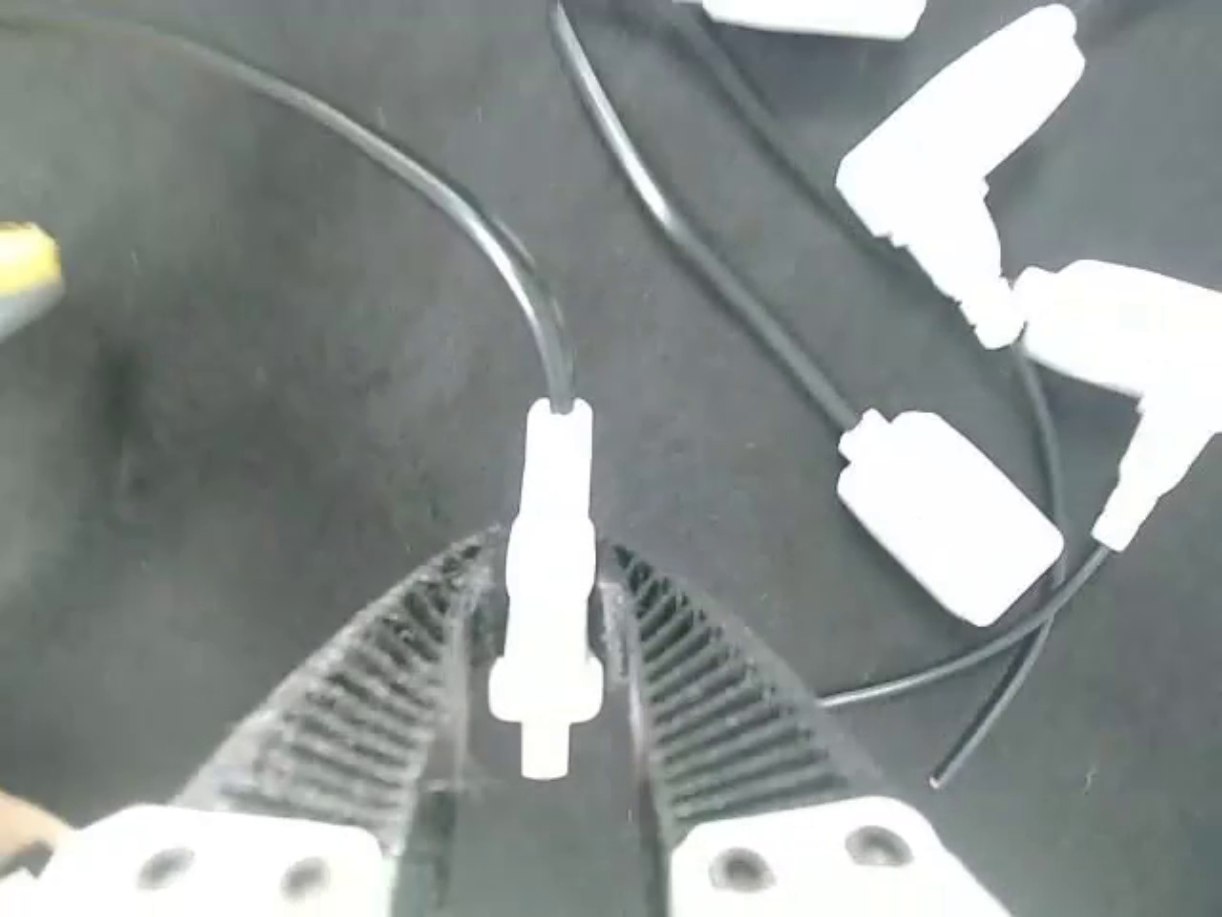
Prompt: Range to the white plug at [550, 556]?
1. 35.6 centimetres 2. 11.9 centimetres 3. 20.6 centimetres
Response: 2

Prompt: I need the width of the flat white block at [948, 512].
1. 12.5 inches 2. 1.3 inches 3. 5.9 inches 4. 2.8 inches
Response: 2

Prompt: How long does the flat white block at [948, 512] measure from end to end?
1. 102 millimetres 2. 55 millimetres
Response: 2

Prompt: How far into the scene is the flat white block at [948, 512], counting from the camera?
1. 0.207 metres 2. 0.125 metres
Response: 1

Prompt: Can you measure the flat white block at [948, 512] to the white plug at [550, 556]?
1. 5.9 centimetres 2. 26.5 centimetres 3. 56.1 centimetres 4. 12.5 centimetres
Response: 4

